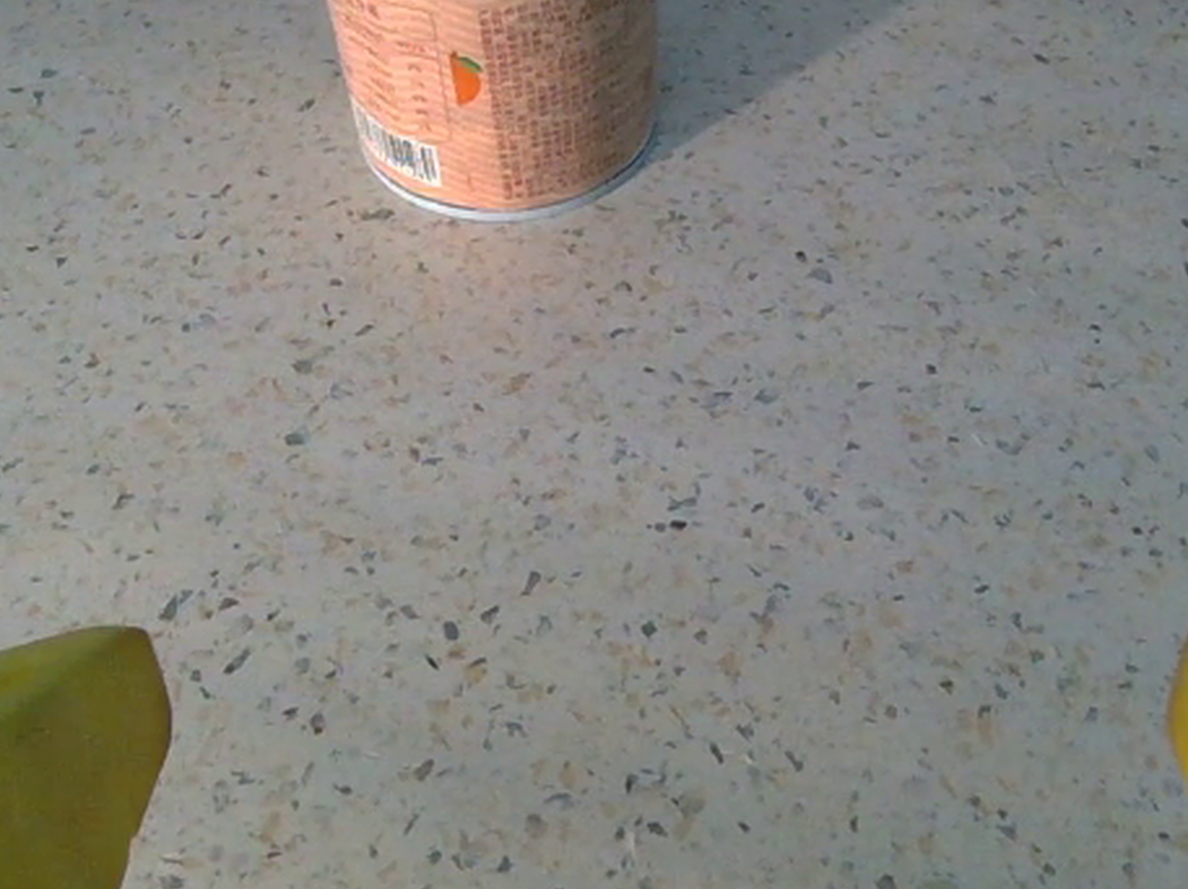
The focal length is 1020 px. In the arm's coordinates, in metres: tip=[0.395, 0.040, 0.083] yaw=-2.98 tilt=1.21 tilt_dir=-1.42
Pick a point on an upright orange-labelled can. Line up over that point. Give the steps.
Upright orange-labelled can: at (487, 6)
Where the gripper would land: (646, 880)
Offset right in the picture ≈ -0.032 m
Offset up in the picture ≈ 0.132 m
Picture right, in the arm's axes = (cos(yaw), sin(yaw)) = (cos(-2.98), sin(-2.98)) = (-0.987, -0.161)
Picture up, in the arm's axes = (-sin(yaw), cos(yaw)) = (0.161, -0.987)
Move = offset right × picture right + offset up × picture up = -0.032 × (-0.987, -0.161) + 0.132 × (0.161, -0.987) = (0.053, -0.125) m
Target = tip + move = (0.395, 0.040) + (0.053, -0.125) = (0.448, -0.085) m
Distance to move = √(0.053² + (-0.125)²) = 0.136 m
Lined up already (within 0.02 m)? 0.136 ≥ 0.02, so no
